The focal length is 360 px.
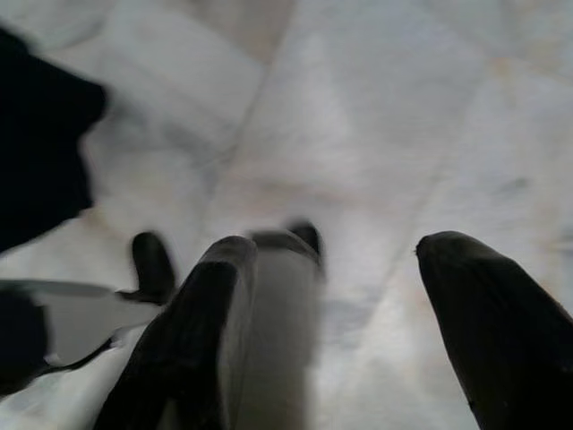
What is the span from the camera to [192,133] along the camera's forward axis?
629 mm

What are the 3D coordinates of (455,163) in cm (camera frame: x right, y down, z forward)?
(27.1, -6.9, 58.1)

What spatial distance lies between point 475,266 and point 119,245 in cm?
68.9

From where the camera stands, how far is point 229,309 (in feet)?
0.213

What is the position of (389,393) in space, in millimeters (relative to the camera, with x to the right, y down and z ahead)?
(176, 319, 611)

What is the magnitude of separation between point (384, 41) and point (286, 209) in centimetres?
31.5

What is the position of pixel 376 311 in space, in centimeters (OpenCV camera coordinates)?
(15.0, 17.6, 60.6)

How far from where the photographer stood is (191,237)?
63.6cm

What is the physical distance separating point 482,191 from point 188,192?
48.9cm

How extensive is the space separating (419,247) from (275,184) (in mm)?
516

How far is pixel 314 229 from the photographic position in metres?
0.599

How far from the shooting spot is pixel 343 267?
60.7 cm

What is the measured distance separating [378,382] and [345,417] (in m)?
0.086

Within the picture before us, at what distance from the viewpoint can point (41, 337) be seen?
0.348 meters

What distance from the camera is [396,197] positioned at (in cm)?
59.2

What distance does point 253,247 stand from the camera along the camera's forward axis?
0.101 m

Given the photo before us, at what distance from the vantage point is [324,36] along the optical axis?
0.595 m
